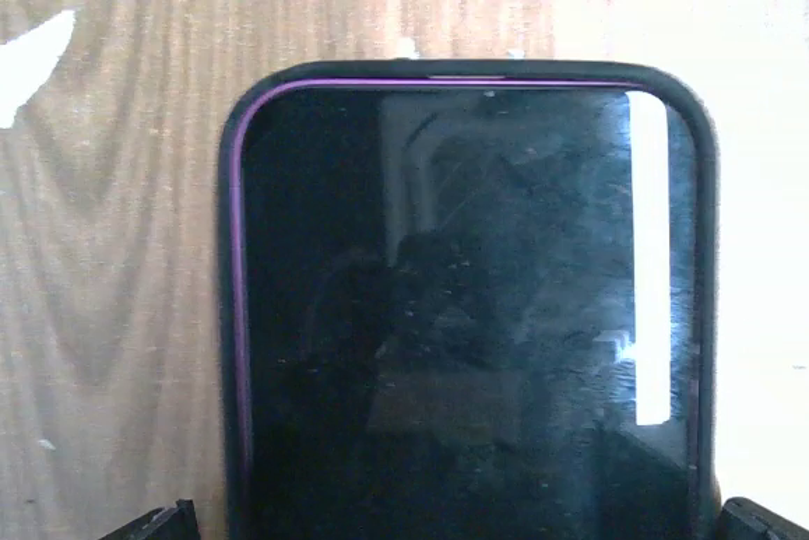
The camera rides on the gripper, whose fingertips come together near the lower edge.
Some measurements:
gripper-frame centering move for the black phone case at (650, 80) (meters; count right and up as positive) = [0.033, 0.072]
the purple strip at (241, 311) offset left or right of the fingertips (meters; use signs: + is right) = -0.034
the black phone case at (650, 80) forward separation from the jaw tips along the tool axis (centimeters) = 2.7
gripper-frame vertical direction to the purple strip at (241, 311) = up
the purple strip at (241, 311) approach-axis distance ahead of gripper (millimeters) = 12
